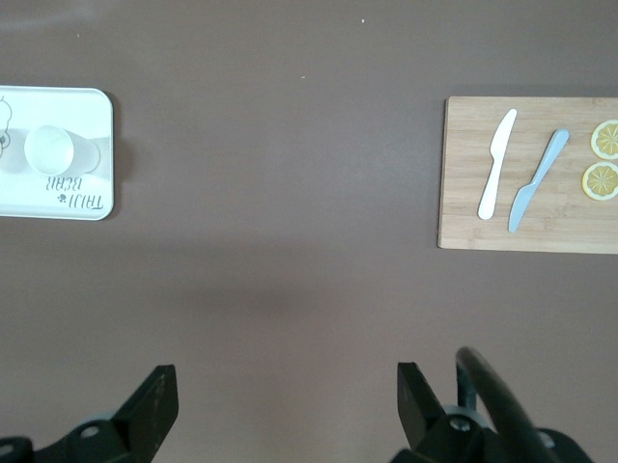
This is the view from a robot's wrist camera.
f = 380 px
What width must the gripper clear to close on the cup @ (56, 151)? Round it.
3 inches

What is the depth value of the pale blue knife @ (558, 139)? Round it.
22 inches

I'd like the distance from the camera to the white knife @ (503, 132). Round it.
23 inches

